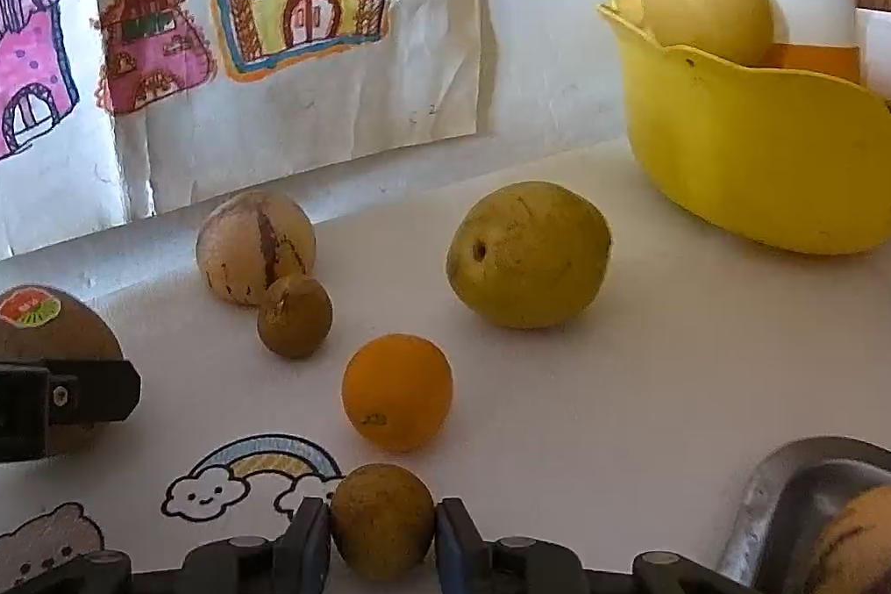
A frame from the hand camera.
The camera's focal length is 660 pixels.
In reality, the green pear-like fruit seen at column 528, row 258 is 0.053 m wide.
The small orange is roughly 0.032 m across.
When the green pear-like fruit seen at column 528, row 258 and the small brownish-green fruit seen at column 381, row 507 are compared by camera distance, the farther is the green pear-like fruit.
